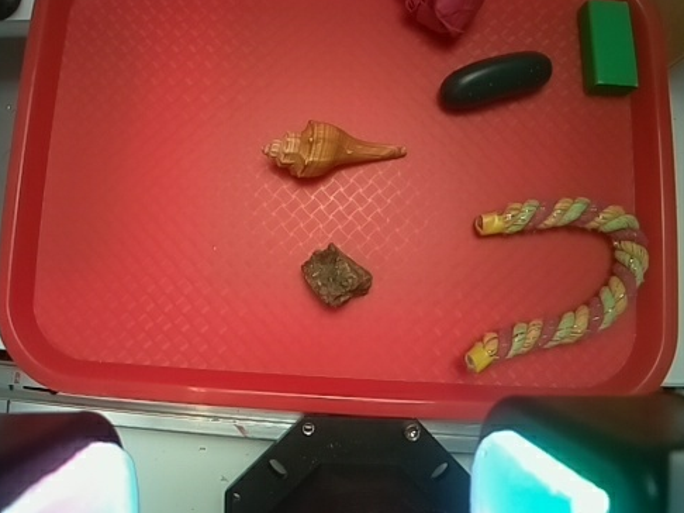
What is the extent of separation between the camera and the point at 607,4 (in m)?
0.31

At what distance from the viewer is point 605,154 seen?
12.14 inches

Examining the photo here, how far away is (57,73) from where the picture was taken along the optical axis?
28.6 cm

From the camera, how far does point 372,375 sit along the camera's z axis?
279 millimetres

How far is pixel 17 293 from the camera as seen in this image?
25.9cm

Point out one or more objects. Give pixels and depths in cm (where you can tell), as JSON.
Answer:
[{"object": "tan spiral shell", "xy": [325, 151], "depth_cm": 26.8}, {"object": "red tray", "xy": [59, 210], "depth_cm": 27.6}, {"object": "green block", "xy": [607, 45], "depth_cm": 30.4}, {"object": "dark oval stone", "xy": [493, 82], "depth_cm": 29.0}, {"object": "rough brown rock", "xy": [335, 276], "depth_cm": 27.1}, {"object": "multicolored rope", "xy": [612, 279]}]

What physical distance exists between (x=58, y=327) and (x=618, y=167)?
369 mm

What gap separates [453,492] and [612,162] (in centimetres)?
22.7

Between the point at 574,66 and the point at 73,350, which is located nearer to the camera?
the point at 73,350

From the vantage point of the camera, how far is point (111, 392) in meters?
0.26

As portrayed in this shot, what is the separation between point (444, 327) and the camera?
286 mm

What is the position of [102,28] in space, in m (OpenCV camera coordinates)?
(-0.160, -0.154, 0.293)

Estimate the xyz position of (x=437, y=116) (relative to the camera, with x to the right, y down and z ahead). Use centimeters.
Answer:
(6.0, -8.9, 30.4)

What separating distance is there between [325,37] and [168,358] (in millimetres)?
229

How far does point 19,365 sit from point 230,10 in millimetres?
263

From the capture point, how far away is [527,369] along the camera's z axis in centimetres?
28.6
